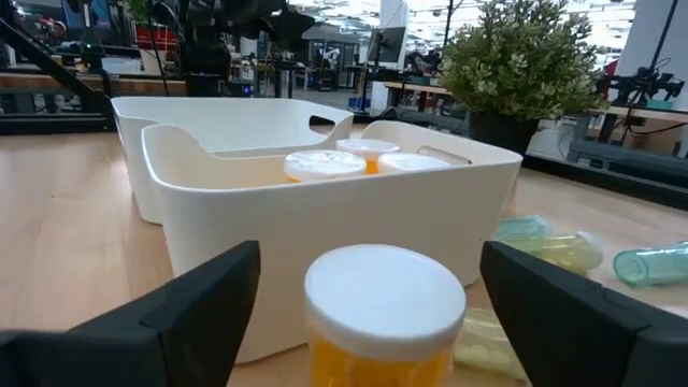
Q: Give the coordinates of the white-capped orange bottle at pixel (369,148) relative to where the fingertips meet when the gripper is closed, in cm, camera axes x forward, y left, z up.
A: (12.6, -0.7, 4.9)
